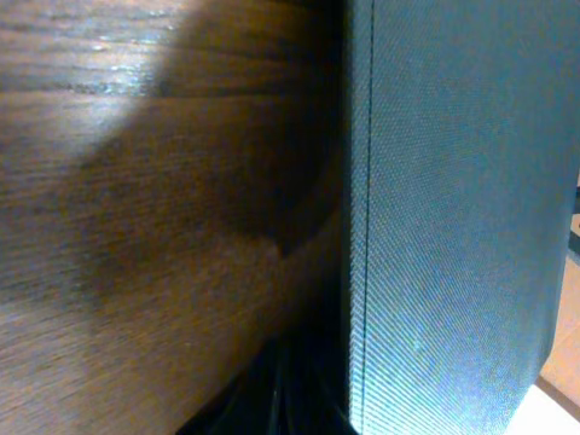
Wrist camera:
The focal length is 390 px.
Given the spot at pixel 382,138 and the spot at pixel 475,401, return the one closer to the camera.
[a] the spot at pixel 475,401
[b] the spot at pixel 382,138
[b] the spot at pixel 382,138
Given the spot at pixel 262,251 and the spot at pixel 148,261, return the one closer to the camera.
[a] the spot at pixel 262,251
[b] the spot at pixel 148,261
[b] the spot at pixel 148,261
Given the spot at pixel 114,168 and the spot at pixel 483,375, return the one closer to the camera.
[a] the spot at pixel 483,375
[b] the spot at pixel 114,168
[b] the spot at pixel 114,168
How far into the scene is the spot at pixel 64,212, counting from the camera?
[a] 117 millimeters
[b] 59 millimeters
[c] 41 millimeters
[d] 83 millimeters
[b] 59 millimeters
